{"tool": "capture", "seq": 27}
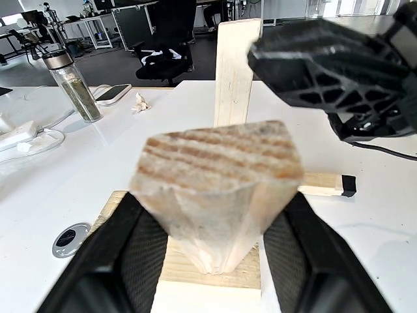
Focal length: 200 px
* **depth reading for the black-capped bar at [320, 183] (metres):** 0.268
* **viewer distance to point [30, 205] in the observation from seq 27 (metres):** 0.305
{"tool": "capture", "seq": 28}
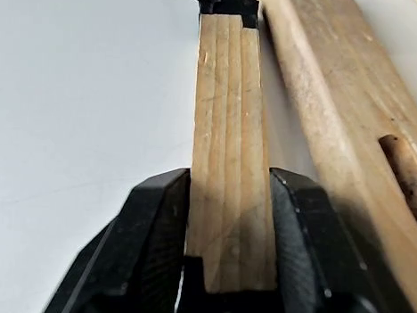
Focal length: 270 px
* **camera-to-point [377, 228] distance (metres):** 0.079
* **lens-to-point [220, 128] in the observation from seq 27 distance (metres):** 0.074
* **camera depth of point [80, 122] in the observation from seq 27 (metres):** 0.474
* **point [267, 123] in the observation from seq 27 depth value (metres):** 0.072
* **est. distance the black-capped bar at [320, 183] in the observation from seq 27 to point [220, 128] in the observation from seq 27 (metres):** 0.243
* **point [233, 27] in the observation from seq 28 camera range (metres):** 0.136
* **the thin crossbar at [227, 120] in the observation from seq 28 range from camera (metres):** 0.108
